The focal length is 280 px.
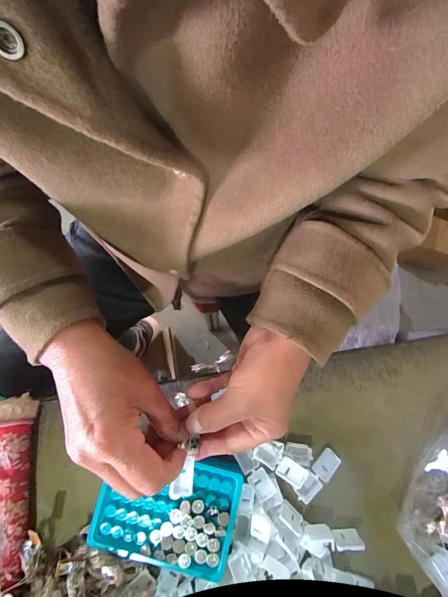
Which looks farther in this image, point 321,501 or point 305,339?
point 321,501

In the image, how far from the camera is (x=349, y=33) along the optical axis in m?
0.13

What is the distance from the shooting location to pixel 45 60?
109mm

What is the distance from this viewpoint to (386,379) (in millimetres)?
298

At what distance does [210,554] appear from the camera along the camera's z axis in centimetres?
25.4

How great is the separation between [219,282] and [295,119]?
0.24 metres

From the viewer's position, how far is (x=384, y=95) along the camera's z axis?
13.5cm

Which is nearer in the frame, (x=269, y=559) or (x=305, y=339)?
(x=305, y=339)

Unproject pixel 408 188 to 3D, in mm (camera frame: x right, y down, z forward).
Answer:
(151, -90, 227)

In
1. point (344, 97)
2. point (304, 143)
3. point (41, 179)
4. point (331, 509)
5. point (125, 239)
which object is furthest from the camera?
point (331, 509)

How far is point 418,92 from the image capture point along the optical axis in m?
0.13

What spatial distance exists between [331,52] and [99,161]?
0.15m

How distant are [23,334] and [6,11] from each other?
0.615ft

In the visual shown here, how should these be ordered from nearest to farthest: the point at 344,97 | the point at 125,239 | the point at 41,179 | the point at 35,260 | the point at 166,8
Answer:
1. the point at 166,8
2. the point at 344,97
3. the point at 41,179
4. the point at 35,260
5. the point at 125,239

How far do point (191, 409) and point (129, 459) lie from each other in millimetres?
77

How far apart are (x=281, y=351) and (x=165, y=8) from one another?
19.9 centimetres

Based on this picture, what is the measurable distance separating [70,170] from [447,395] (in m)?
0.40

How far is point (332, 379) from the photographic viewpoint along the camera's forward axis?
0.985 feet

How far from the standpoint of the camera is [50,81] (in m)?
0.11

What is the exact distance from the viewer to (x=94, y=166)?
0.19 m

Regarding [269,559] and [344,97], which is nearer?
[344,97]

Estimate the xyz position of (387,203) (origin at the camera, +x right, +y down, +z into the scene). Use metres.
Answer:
(0.138, -0.080, 0.234)

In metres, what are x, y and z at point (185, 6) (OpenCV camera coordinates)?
(-0.015, -0.118, 0.112)
